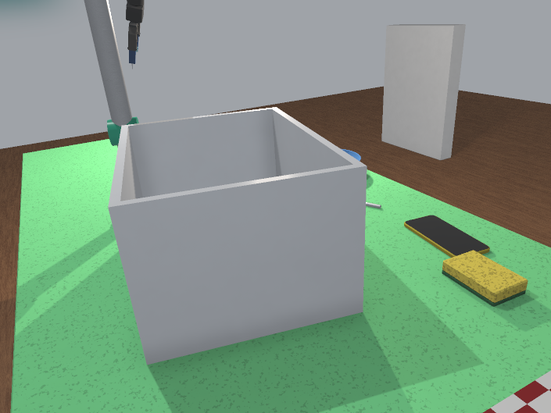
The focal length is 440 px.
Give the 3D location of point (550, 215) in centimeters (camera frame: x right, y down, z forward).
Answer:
(151.9, 5.2, 239.2)

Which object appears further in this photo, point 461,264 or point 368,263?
point 368,263

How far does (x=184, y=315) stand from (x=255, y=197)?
0.572 feet

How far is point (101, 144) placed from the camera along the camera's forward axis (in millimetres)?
1552

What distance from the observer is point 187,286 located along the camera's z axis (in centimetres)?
52.4

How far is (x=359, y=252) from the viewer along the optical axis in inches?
22.71

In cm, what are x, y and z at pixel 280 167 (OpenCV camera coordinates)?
(1.1, -7.9, 87.9)

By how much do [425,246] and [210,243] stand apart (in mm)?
434

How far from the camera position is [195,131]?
845mm

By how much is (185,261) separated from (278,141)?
41.6 centimetres

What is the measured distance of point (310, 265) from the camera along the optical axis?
0.563 m

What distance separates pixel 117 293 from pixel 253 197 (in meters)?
0.338

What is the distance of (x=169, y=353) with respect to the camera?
554 mm

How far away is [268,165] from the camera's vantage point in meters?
0.913

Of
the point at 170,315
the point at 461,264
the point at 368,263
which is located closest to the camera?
the point at 170,315

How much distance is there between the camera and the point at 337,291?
23.30 inches

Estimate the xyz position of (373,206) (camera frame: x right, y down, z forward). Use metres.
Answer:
(0.211, 0.000, 0.932)

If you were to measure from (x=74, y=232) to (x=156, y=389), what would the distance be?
1.699 feet

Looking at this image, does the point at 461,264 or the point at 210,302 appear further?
the point at 461,264

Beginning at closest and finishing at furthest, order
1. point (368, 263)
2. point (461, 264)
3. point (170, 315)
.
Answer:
point (170, 315), point (461, 264), point (368, 263)

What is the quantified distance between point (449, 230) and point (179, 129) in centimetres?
54.1

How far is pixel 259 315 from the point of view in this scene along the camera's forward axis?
571 millimetres
